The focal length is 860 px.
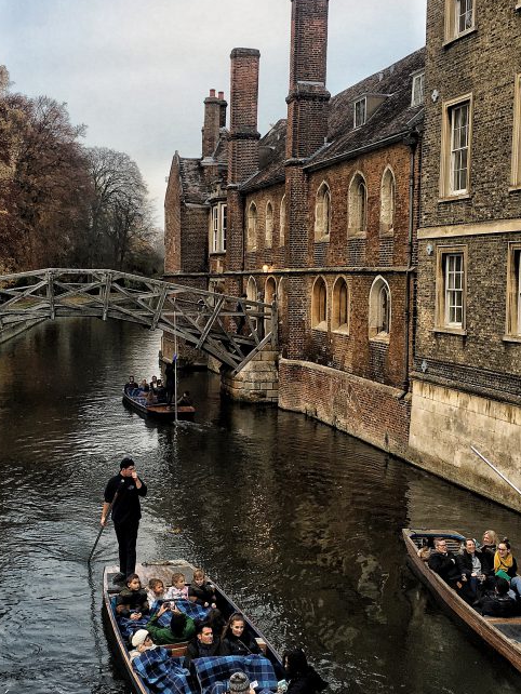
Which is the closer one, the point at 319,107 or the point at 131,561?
the point at 131,561

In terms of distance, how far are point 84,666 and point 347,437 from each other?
45.4ft

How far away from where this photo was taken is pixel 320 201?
26637 millimetres

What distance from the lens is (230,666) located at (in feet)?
28.8

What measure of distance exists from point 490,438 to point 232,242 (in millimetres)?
19405

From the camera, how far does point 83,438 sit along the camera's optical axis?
2330 centimetres

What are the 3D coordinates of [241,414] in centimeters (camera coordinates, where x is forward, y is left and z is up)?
(2726, 60, -214)

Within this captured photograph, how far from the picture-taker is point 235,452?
22.0m

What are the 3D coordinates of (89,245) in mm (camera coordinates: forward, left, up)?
(73984, 14898, 8794)

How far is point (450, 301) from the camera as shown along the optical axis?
18278 millimetres

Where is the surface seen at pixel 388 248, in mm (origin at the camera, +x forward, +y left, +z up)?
(21775, -3238, 2507)

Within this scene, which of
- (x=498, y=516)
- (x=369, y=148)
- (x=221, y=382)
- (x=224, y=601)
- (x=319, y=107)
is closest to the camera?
(x=224, y=601)

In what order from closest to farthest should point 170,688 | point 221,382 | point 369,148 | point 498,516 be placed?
point 170,688
point 498,516
point 369,148
point 221,382

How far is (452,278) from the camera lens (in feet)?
59.5

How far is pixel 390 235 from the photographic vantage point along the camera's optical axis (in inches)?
853

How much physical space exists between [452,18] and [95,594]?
13.3m

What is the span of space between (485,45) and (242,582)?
10.9 metres

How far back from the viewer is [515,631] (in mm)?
10199

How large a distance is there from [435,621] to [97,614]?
457cm

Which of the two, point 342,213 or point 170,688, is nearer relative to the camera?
point 170,688

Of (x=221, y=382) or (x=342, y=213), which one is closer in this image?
(x=342, y=213)

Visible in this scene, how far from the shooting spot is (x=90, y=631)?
1124cm

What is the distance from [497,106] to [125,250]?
64.2 metres
